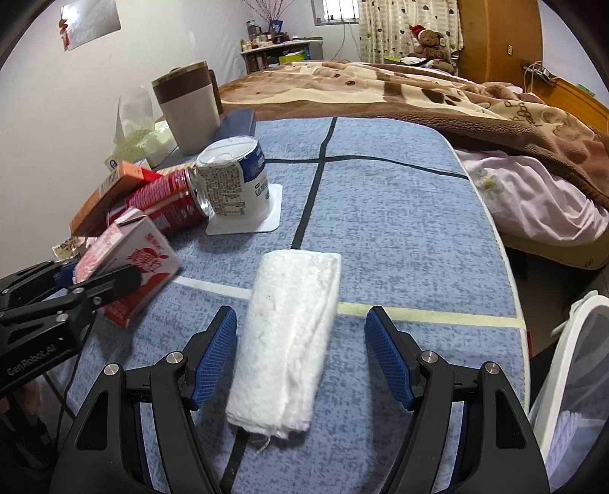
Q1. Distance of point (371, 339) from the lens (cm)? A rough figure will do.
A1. Point (371, 339) has a depth from the camera of 10 centimetres.

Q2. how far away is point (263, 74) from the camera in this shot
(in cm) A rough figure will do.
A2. The depth of point (263, 74) is 92 centimetres.

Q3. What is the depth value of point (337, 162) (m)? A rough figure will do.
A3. Relative to the camera, point (337, 162) sits at a depth of 0.22 metres.

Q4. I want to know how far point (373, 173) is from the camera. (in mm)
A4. The depth of point (373, 173) is 198 millimetres.

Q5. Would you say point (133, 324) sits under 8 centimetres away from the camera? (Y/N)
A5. N

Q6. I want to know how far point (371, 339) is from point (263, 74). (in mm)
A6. From point (371, 339) to point (263, 74) it is 1262 millimetres.

